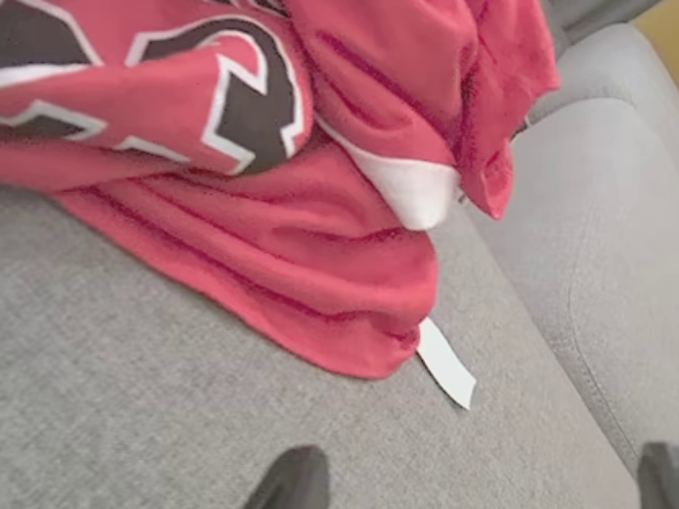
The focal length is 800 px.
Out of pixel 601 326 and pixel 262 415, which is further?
pixel 601 326

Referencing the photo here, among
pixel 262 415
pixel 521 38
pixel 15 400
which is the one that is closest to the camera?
pixel 15 400

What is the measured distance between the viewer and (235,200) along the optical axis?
207 millimetres

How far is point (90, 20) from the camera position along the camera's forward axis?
19.0 centimetres

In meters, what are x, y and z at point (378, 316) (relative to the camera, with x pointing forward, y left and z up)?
(0.241, -0.012, -0.019)

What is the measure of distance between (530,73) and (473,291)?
0.393 ft

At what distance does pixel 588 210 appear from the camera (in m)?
0.851

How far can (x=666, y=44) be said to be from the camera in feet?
8.730

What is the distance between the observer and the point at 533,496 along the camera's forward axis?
11.21 inches

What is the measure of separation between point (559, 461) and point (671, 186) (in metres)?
1.092

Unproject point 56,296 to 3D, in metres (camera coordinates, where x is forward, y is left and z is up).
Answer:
(0.173, 0.056, -0.009)

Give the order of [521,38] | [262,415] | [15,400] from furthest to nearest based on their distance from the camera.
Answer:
1. [521,38]
2. [262,415]
3. [15,400]

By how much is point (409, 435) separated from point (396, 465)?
0.014 m

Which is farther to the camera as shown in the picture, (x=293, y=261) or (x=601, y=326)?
(x=601, y=326)

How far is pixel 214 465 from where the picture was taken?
0.179m

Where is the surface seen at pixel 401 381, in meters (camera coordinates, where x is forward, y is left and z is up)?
(0.252, -0.020, -0.040)

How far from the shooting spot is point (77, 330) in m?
0.172

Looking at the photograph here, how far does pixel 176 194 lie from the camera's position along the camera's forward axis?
0.199m

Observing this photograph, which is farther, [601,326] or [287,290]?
[601,326]

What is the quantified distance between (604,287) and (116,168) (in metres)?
0.583

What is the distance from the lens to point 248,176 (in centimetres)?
20.8

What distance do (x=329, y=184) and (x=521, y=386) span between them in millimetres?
155
